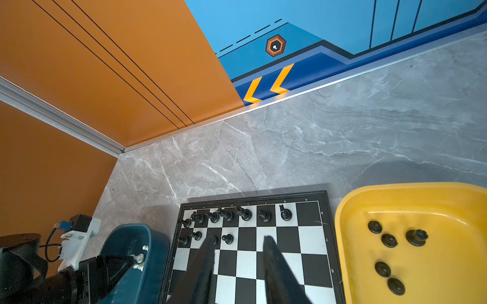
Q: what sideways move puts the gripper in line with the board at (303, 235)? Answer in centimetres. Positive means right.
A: +10.4
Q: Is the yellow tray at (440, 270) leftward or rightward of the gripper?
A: right
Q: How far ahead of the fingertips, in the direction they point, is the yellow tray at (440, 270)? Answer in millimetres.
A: 52
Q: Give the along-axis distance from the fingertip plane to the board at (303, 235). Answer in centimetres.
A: 11.5
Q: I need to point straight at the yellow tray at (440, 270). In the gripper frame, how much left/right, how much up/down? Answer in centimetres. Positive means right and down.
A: (+23.7, +12.1)
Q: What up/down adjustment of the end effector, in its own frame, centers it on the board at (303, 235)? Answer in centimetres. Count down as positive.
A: +14.6
